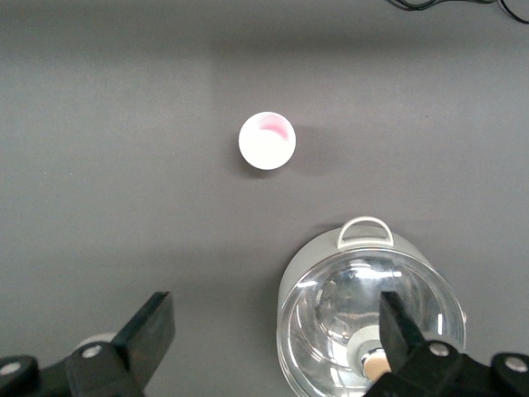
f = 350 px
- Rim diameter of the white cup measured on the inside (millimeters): 70
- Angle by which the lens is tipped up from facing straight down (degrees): 9
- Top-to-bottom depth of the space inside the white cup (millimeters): 66
